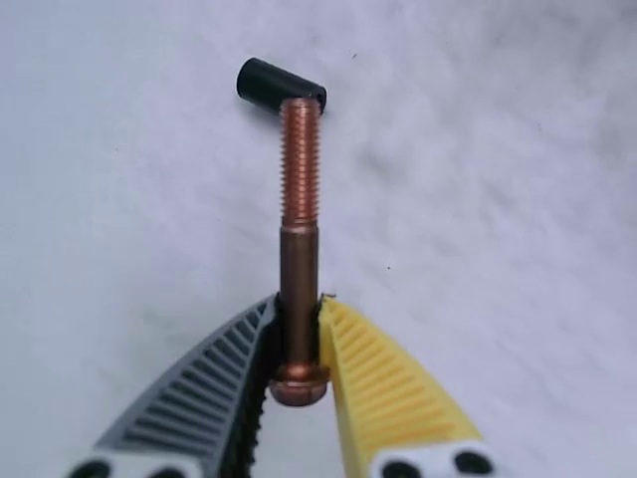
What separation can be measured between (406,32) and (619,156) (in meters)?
0.093

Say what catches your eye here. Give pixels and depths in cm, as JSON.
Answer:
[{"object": "held bolt", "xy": [299, 199], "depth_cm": 11.5}]

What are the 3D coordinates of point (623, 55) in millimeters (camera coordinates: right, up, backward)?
(108, 65, -159)

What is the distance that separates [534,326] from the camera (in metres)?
0.168

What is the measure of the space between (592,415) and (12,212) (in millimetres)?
297

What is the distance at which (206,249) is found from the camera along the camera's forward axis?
212mm

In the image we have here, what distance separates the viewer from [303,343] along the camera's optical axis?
12.1 centimetres

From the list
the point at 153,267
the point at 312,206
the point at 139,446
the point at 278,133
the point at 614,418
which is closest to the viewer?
the point at 139,446

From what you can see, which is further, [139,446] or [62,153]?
[62,153]

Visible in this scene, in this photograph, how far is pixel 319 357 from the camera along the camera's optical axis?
12.2cm

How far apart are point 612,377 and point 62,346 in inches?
10.02

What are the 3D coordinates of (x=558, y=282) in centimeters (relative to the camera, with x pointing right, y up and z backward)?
(8.7, -1.6, -16.5)

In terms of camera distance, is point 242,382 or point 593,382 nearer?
point 242,382

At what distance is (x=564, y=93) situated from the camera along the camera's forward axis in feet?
0.543

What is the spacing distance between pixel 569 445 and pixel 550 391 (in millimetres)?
20

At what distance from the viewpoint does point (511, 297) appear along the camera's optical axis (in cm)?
17.0

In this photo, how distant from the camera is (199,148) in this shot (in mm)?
214

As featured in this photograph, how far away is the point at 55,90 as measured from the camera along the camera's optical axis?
24.4cm
